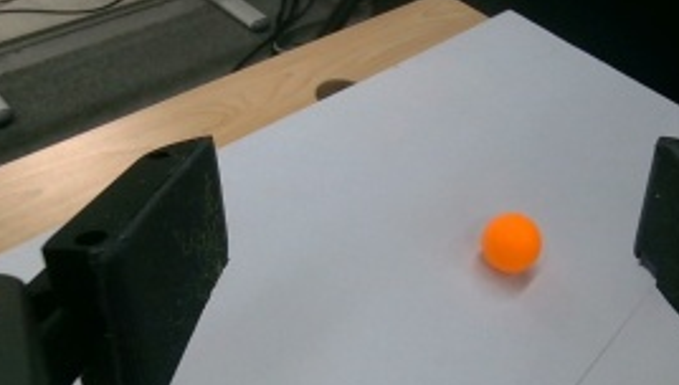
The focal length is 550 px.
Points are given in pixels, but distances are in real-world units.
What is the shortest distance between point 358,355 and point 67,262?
0.881 feet

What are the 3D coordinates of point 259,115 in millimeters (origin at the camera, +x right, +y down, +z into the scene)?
(-70, -69, 510)

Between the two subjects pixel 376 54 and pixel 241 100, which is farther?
pixel 376 54

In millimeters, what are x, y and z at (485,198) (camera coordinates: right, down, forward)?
(115, 5, 422)

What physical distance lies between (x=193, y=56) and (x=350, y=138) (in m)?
1.423

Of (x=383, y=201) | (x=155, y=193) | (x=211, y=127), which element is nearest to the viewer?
(x=155, y=193)

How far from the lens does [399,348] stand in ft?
1.072

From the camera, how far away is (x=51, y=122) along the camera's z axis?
1.493m

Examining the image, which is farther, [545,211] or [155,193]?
[545,211]

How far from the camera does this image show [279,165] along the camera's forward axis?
1.420 feet

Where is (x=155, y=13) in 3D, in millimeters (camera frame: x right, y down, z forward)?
(-600, -588, 1914)

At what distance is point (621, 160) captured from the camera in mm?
467

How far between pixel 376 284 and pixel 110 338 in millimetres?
291

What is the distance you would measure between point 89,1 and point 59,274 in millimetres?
2121

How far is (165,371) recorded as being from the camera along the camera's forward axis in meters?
0.085

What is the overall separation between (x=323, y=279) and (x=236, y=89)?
24.6 cm

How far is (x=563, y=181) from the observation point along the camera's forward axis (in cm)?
44.4

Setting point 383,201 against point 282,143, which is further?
point 282,143

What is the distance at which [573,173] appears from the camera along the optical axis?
45.2cm

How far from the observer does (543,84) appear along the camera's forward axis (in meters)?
0.544

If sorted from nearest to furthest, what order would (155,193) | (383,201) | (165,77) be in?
(155,193) < (383,201) < (165,77)

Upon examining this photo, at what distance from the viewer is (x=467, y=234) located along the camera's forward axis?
1.294 feet

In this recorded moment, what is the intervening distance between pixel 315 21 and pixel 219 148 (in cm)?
157.7
